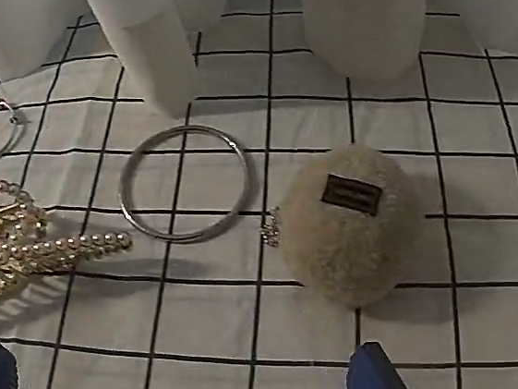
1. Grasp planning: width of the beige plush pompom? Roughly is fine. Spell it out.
six centimetres
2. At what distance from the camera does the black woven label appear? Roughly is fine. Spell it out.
twenty-four centimetres
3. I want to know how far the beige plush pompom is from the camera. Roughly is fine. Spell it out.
twenty-three centimetres
